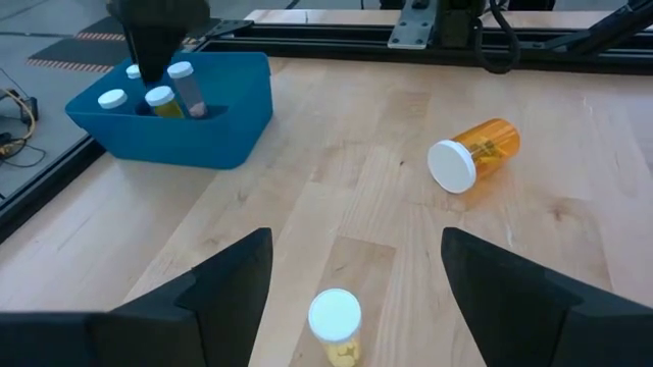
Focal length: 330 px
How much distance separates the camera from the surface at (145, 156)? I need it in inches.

13.7

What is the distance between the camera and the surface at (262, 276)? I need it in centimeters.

9.6

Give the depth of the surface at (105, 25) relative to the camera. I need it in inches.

125.1

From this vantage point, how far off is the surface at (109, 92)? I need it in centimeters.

34.4

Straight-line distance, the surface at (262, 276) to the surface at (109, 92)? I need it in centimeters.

34.9

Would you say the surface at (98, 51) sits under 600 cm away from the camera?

yes

